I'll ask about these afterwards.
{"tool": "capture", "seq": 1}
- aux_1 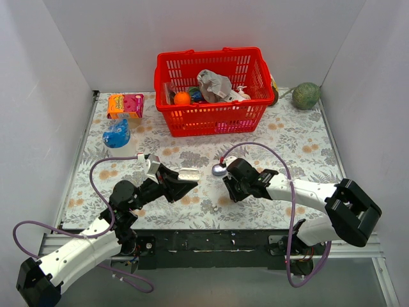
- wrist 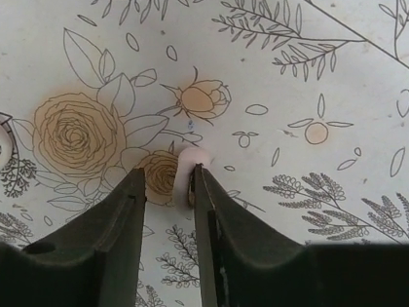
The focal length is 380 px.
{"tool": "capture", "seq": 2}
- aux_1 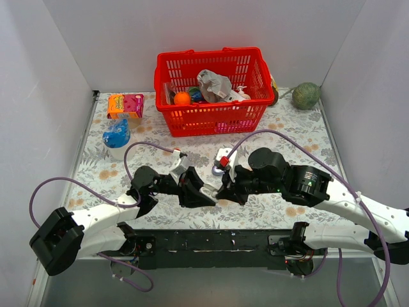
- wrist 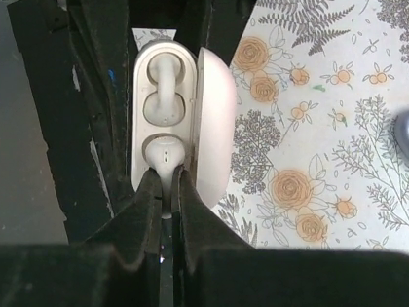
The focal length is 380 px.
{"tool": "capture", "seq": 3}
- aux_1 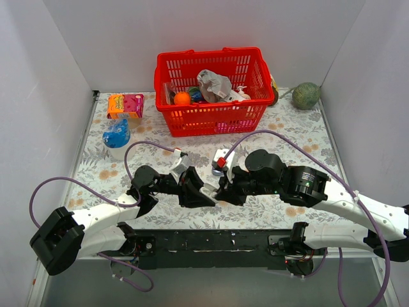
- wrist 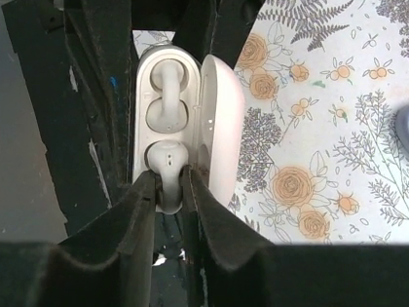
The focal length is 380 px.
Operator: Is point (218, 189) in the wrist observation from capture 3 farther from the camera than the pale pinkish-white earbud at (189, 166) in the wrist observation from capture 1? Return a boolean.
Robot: False
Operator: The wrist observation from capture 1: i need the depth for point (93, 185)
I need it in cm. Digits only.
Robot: 16.8
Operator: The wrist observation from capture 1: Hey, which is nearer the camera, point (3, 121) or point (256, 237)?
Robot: point (256, 237)
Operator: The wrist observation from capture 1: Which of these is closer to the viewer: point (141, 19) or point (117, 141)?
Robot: point (141, 19)
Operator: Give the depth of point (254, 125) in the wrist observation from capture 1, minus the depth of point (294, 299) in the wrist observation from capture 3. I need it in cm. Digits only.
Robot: 12.2
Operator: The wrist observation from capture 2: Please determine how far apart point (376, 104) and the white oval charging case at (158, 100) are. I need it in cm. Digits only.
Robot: 31.9
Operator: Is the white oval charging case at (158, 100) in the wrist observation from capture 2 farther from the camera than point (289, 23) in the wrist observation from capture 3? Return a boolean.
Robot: False
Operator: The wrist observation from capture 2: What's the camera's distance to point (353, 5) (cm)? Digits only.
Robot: 40.5
